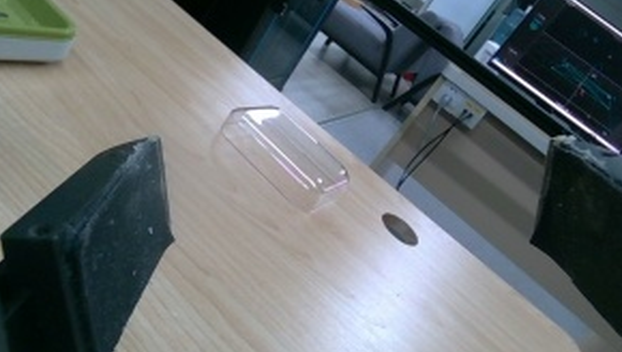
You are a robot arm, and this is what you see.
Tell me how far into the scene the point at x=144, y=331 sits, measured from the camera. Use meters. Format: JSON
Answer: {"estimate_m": 0.26}
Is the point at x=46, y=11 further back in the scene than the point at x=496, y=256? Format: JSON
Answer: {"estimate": false}
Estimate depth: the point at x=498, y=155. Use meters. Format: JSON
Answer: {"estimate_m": 1.91}
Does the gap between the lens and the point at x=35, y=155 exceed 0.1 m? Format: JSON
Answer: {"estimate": true}
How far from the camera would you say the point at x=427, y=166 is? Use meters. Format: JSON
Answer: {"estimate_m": 2.02}
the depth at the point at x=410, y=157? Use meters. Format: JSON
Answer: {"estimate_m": 2.04}
